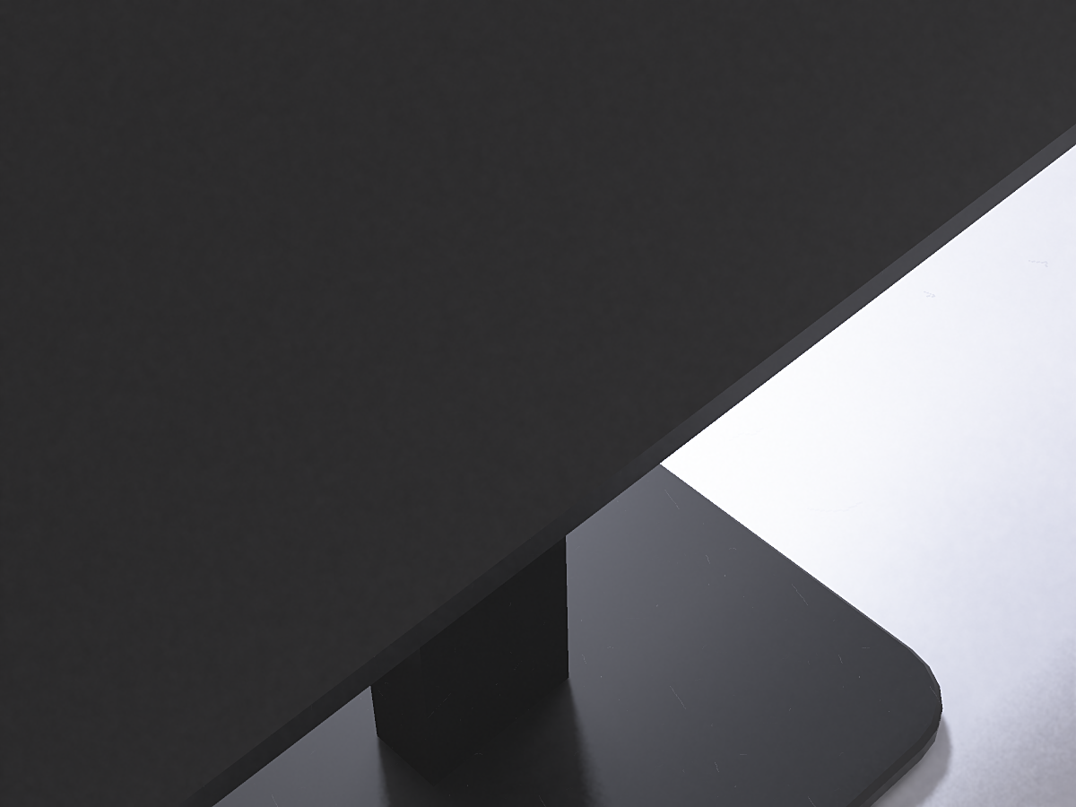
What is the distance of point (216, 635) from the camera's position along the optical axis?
1.688 ft

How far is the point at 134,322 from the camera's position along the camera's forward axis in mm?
437

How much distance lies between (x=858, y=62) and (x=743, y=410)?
203 mm

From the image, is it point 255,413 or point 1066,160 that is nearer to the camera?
point 255,413

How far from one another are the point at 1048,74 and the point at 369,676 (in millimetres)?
274

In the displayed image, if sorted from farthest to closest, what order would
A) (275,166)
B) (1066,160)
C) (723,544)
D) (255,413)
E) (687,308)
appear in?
(1066,160)
(723,544)
(687,308)
(255,413)
(275,166)

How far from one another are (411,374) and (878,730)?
22.3cm

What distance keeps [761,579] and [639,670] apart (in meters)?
0.052

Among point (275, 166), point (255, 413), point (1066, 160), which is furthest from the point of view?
point (1066, 160)

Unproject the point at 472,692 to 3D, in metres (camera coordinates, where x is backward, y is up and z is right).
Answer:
(-0.641, -0.082, -0.018)

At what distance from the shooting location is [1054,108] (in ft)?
2.252

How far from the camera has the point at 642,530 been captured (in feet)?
2.357

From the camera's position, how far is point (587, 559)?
2.332 feet

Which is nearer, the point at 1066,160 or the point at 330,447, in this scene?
the point at 330,447

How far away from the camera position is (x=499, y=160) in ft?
1.623

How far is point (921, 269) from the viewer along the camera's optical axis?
0.811 meters

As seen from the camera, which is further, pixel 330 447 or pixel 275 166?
pixel 330 447

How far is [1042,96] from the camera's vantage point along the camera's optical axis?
0.676 meters

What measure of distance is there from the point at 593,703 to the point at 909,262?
0.532ft

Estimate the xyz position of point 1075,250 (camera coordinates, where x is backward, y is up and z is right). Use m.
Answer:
(-0.816, 0.055, 0.194)

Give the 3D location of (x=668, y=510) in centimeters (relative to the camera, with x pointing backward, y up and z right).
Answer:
(-72.4, -3.4, 4.2)

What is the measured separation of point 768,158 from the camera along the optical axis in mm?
579

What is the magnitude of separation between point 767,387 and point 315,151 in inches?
13.78
